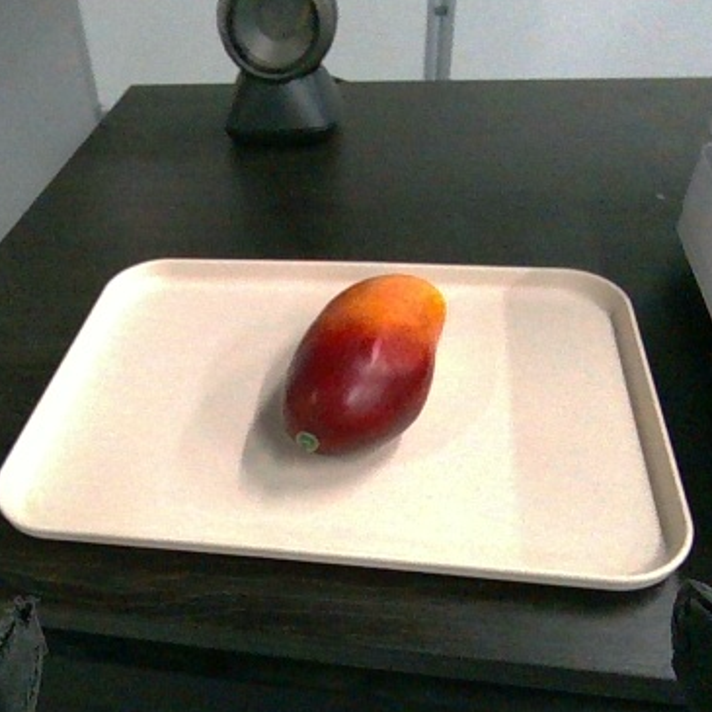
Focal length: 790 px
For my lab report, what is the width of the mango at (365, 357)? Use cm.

6.3cm

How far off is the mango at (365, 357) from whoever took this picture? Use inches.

13.6in

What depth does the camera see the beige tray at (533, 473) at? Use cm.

35.9cm

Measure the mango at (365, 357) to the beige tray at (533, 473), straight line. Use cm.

9.5cm

